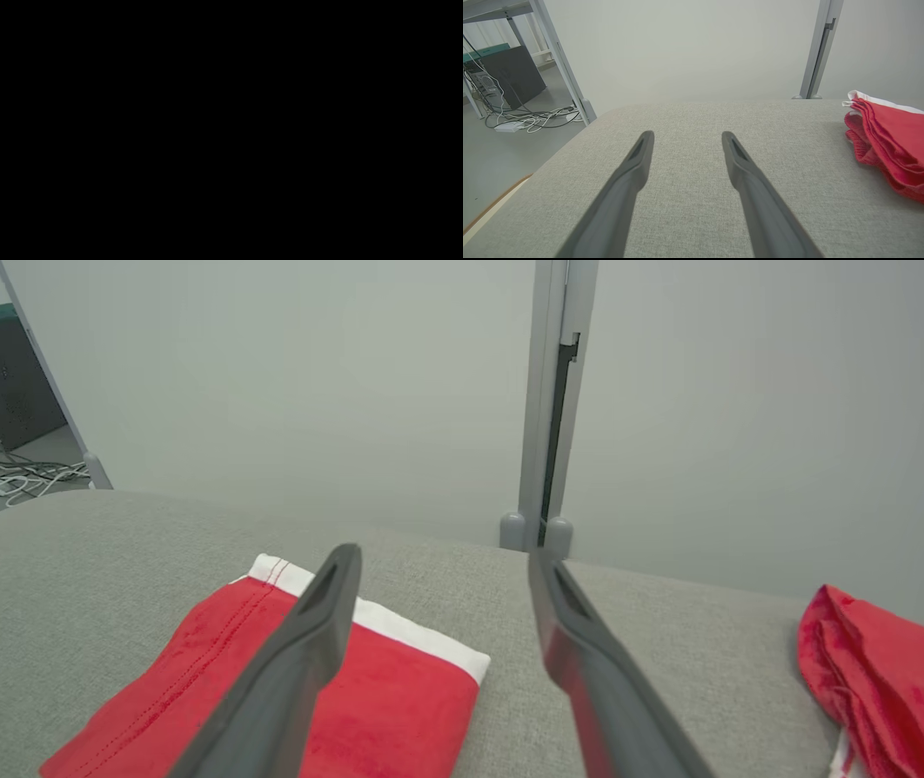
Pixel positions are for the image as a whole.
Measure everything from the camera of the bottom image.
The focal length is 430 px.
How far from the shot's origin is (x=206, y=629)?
207 millimetres

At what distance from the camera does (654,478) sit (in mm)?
564

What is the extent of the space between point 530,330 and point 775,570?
0.457 metres

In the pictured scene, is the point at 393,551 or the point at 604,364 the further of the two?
the point at 604,364

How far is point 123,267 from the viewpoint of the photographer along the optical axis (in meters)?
0.631

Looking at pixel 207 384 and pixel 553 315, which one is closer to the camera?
pixel 553 315

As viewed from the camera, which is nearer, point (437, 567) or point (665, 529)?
point (437, 567)

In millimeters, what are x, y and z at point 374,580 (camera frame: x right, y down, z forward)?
(-69, 48, 331)

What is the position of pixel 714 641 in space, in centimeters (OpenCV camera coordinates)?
(16.8, 8.2, 28.2)

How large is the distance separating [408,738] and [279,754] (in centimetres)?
13.7

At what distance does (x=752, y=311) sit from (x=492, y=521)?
0.402 m

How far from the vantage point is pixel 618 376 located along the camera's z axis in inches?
20.28

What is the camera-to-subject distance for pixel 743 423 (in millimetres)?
500

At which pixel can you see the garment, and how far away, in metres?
[406, 722], 0.186 metres

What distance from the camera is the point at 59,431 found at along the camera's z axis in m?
1.629

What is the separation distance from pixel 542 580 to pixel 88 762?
197mm

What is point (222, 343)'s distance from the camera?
649mm

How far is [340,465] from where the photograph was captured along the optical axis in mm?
702
